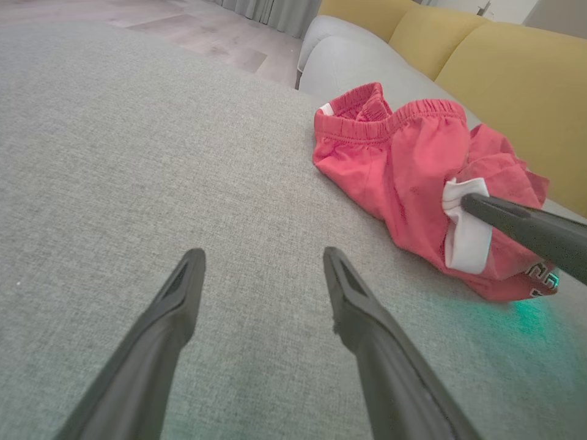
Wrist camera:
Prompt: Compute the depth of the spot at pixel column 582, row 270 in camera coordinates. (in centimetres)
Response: 14 centimetres

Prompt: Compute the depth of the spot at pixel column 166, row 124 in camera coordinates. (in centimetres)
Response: 21 centimetres

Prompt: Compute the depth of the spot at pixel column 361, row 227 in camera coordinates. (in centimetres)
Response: 21 centimetres

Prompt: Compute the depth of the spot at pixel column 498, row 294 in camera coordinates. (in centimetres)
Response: 20 centimetres

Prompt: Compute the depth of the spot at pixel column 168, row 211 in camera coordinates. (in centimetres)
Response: 16 centimetres

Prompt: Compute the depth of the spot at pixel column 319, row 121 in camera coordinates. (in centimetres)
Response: 25 centimetres

